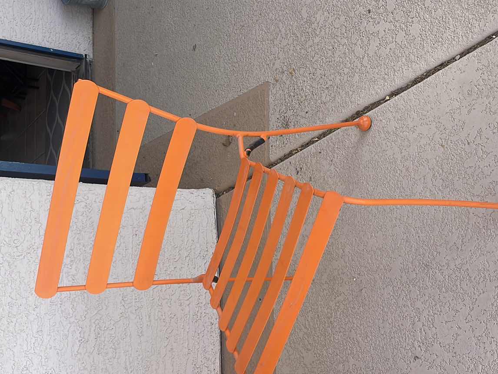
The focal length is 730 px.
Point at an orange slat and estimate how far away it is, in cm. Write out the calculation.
Location: (65, 187)
Opposite edges: (43, 298), (87, 82)
Size in the image = √((87 − 43)² + (298 − 82)²) = 220 px
Actual size ≈ 43.5 cm
Distance = focal length × actual size / size in the image = 730 × 43.5 / 220 = 144.3 cm
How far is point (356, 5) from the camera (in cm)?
202.3
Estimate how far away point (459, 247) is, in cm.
166.5
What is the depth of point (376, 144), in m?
1.912
